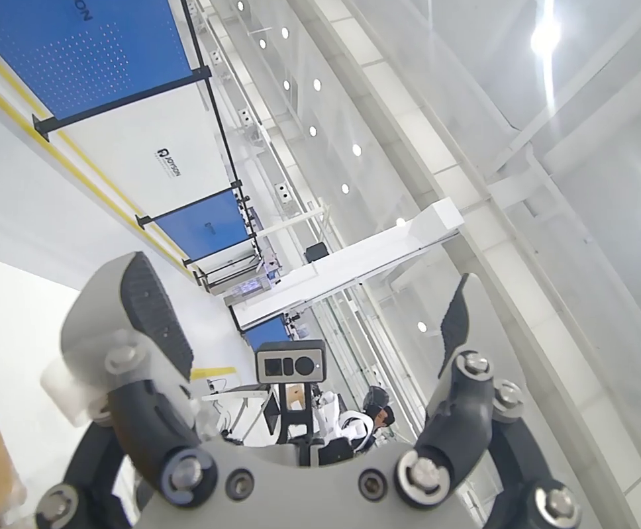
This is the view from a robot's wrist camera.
Tell me: pixel (569, 66) or pixel (610, 279), which is nearer the camera? -> pixel (569, 66)
checking depth order, pixel (229, 263) or pixel (48, 316) nearer the camera? -> pixel (48, 316)
Camera distance of pixel (218, 126)? -> roughly 8.0 feet
Pixel (388, 243) — depth? -> roughly 20.4 feet
camera to pixel (382, 44) distance pls -> roughly 21.2 feet
